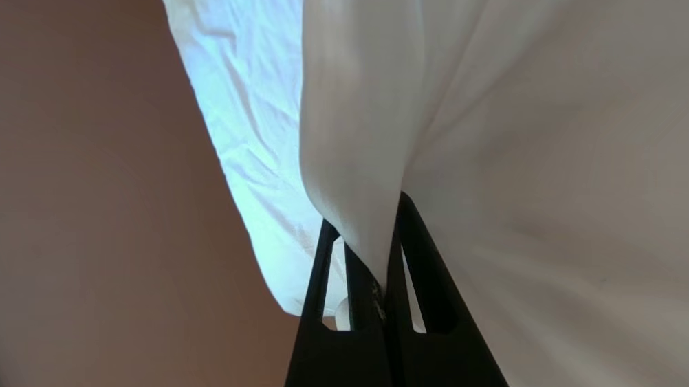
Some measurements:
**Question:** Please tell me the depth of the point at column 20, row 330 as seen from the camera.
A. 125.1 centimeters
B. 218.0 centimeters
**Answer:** A

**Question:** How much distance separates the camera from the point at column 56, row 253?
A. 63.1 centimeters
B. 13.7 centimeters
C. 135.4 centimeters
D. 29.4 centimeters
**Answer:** C

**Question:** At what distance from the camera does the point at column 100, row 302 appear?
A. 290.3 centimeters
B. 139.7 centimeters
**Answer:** B

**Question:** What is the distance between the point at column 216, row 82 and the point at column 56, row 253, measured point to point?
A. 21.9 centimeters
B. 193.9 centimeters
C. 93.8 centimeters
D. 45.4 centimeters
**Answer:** C

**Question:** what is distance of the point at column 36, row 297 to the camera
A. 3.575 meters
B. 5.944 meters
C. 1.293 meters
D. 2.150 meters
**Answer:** C

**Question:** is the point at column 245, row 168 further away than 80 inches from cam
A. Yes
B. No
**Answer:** B

